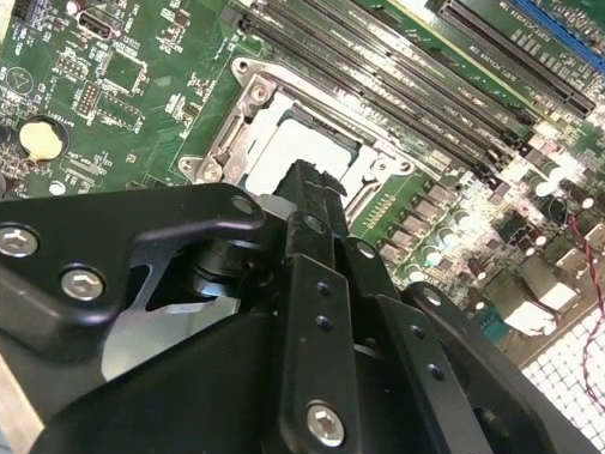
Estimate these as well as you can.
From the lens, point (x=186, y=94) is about 21.7 centimetres away.
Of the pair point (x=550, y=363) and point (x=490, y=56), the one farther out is point (x=550, y=363).
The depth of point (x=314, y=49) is 20.8 centimetres.
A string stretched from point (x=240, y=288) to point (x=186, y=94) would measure 13.6 centimetres.
